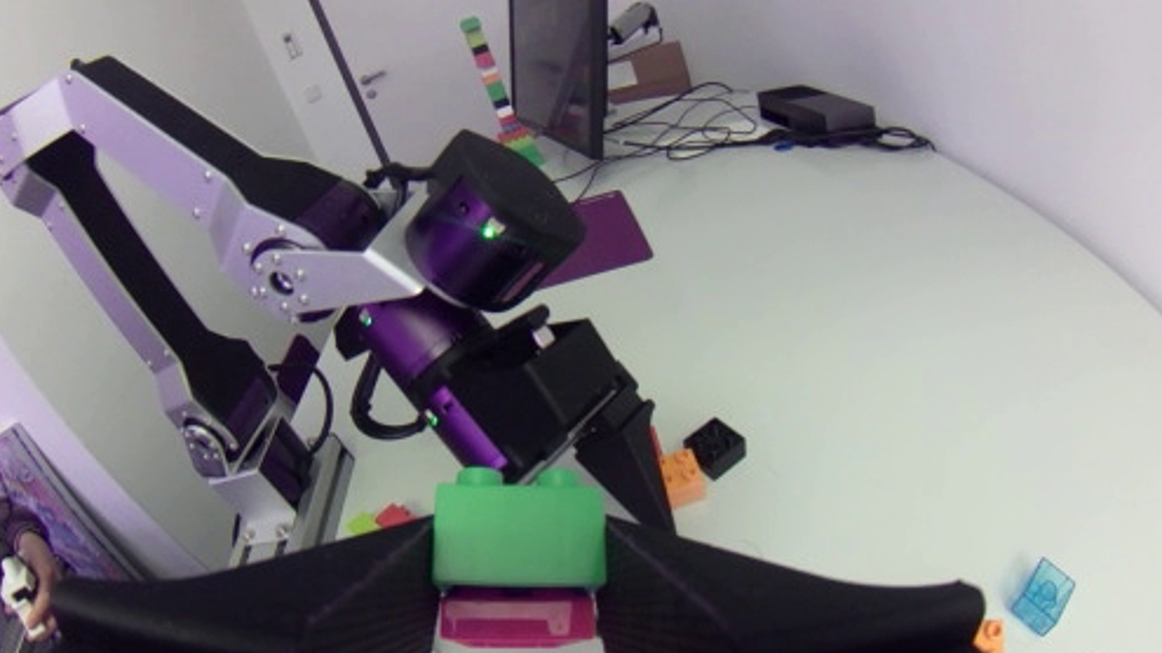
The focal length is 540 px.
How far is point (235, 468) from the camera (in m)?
0.363
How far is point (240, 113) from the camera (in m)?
1.780
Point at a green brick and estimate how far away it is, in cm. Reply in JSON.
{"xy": [517, 534], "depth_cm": 9.5}
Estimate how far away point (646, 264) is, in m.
0.588
